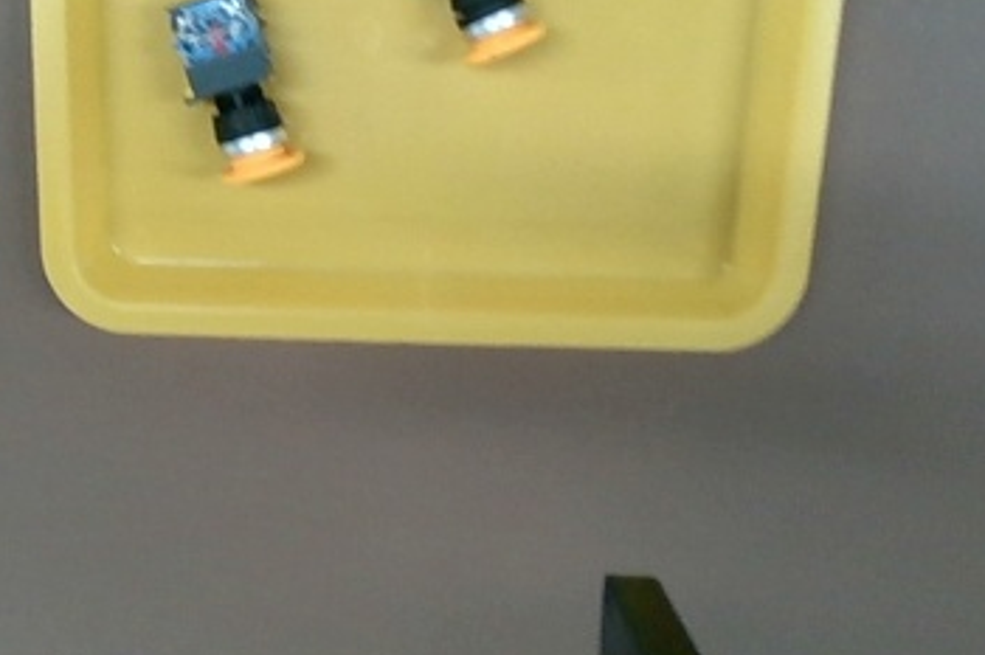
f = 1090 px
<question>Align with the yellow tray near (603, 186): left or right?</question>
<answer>Right.</answer>
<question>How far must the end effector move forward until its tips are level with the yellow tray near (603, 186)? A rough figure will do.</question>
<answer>13 inches.</answer>
